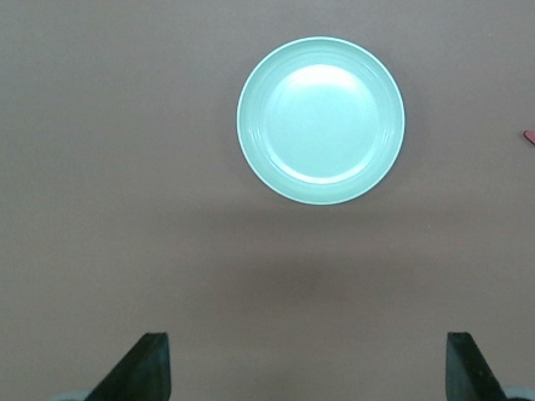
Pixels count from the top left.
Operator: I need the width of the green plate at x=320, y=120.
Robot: 7.7 in
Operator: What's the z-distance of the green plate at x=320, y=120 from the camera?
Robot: 22.5 in
